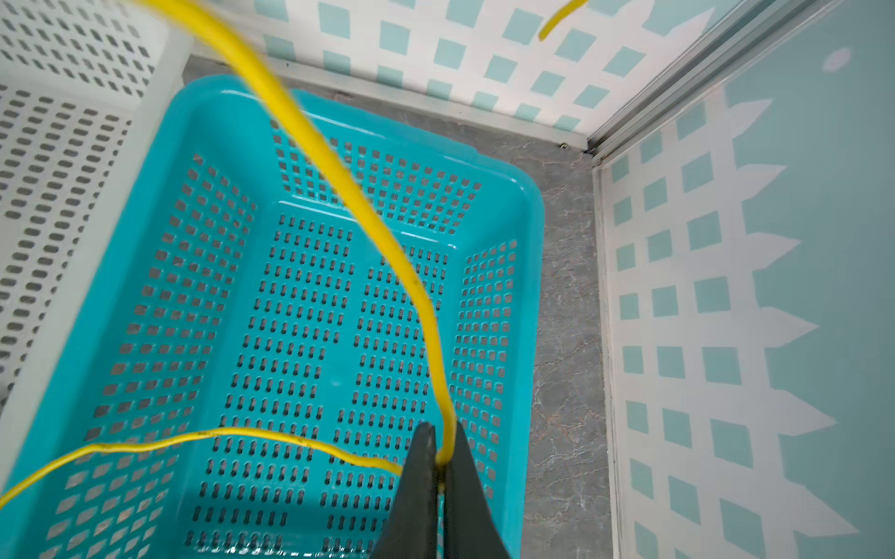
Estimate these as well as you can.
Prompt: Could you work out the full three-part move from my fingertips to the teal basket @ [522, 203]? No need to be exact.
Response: 3 in right; 1 in up; 8 in forward

